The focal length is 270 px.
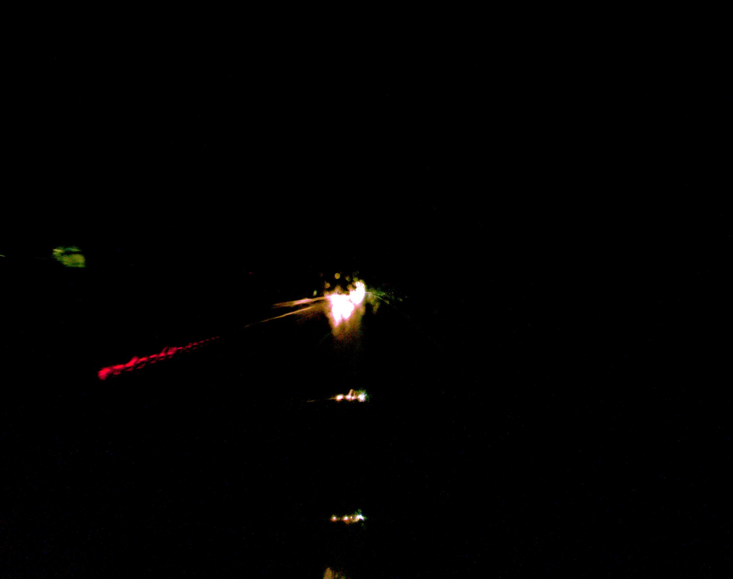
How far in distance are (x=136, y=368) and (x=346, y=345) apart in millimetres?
5317

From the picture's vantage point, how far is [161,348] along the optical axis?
3019 mm

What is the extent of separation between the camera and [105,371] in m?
2.34

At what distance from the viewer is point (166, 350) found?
305cm

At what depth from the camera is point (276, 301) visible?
18428 millimetres

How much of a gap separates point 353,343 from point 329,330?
101 inches

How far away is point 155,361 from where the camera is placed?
2844 millimetres

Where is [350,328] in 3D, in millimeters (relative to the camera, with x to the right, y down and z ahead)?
(-833, 1572, 10661)

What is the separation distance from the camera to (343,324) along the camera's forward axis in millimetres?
11912

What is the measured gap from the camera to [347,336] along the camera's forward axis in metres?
8.98

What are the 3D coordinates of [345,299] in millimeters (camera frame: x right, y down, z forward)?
(-3227, 1380, 33589)

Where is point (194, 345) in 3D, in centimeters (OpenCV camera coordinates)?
(-224, 72, 347)

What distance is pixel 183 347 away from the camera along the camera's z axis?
3287mm

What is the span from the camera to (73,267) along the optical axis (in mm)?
6542
